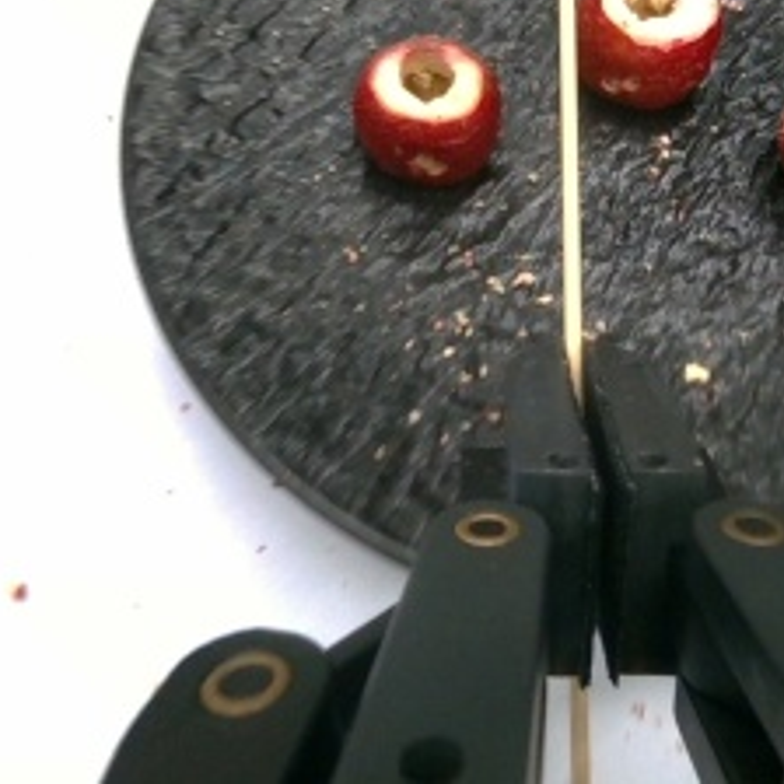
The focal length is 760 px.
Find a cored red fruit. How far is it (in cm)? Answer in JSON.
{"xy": [425, 110], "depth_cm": 14.3}
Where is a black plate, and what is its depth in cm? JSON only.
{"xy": [278, 348], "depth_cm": 13.4}
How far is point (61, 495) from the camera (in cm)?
14.3
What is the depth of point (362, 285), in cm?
14.5
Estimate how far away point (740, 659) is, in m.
0.061
